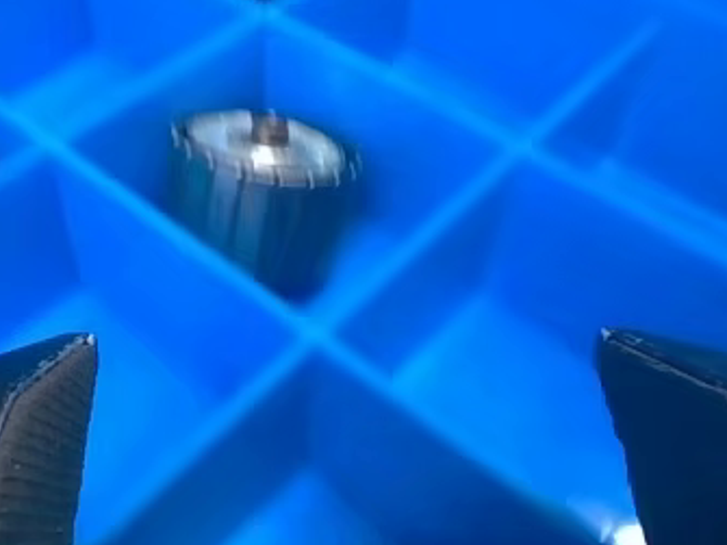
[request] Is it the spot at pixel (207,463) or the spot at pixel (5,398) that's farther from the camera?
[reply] spot at pixel (207,463)
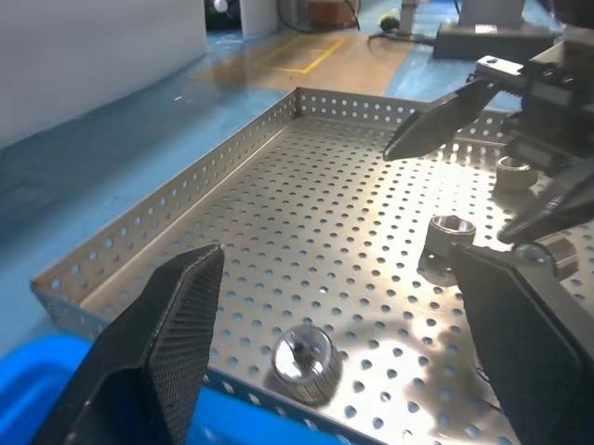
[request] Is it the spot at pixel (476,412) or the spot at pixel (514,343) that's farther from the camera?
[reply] spot at pixel (476,412)
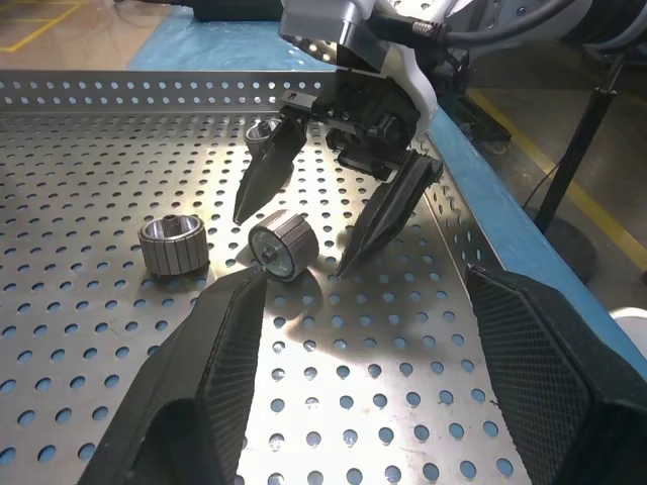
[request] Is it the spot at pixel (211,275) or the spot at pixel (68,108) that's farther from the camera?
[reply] spot at pixel (68,108)
